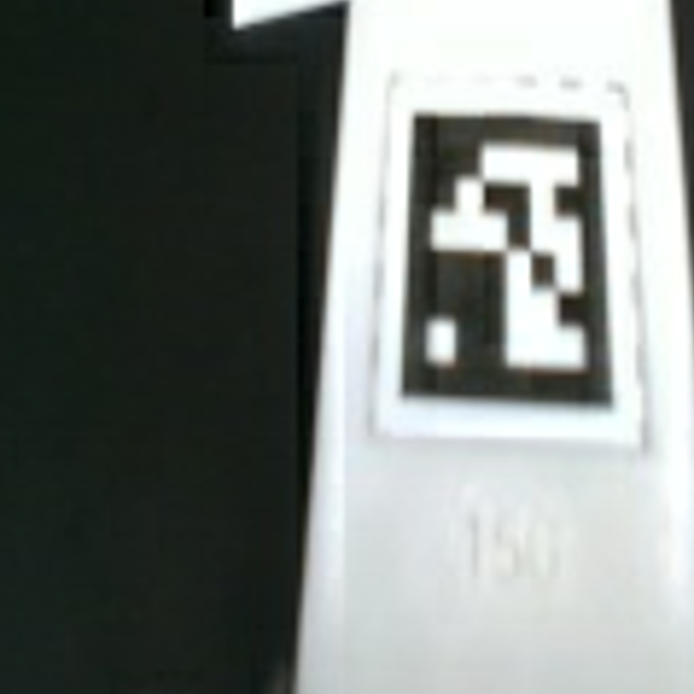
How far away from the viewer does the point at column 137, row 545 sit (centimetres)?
19.3 centimetres

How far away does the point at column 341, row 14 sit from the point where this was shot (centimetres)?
23.1 centimetres

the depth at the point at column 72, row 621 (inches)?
7.5 inches

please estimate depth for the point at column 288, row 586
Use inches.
7.2 inches

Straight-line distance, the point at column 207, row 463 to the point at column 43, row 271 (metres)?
0.053 metres

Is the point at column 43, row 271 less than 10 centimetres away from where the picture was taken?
no

